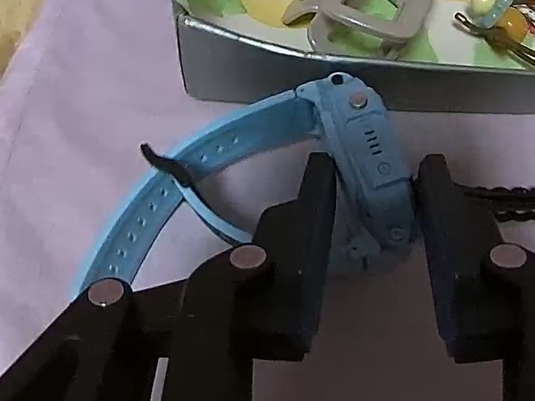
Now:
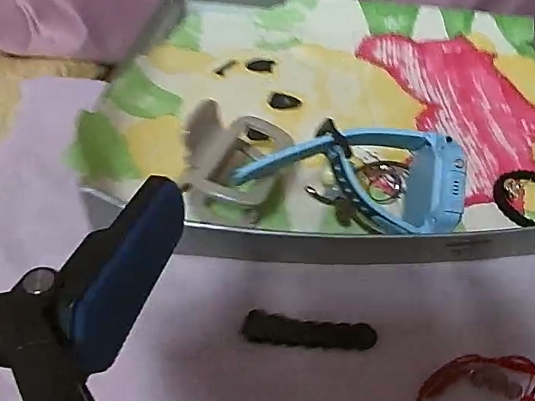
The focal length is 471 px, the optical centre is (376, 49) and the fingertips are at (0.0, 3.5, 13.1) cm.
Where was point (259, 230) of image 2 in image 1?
[419, 64]
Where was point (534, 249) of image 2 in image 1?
out of view
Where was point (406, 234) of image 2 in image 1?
out of view
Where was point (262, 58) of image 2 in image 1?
out of view
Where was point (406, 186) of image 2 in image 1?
out of view
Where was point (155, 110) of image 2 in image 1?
out of view
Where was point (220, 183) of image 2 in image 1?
[357, 10]
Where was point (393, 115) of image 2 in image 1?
out of view
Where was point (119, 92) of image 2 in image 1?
out of view
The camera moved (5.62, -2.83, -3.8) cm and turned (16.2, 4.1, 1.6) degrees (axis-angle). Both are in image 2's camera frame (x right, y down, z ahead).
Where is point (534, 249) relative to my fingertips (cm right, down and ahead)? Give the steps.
In image 1: out of view, so can't triangulate
Depth by eye ~ 22.9 cm
Right of the camera ~ 8.6 cm
Down from the camera ~ 10.9 cm
Offset = (right, down, depth) - fingertips = (8.6, 10.9, 22.9) - (0.0, 3.5, 13.1) = (8.6, 7.4, 9.8) cm
Between the fingers? no
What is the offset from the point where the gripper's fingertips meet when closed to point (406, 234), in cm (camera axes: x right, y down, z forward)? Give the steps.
In image 1: out of view, so can't triangulate
Depth by eye ~ 20.6 cm
Right of the camera ~ 1.4 cm
Down from the camera ~ 8.6 cm
Offset = (right, down, depth) - fingertips = (1.4, 8.6, 20.6) - (0.0, 3.5, 13.1) = (1.4, 5.1, 7.5) cm
Between the fingers? no
